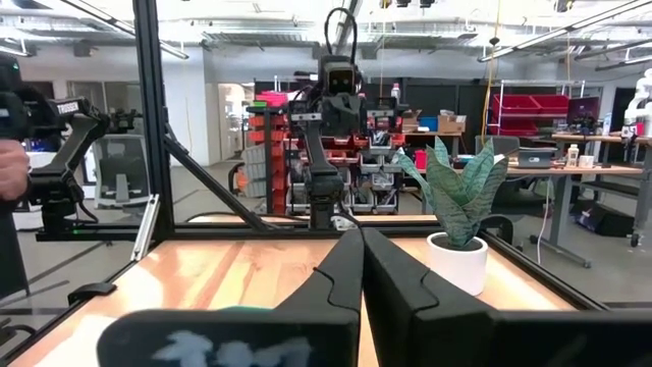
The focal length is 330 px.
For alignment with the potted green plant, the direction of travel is right.
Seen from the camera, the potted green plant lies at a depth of 0.477 metres.
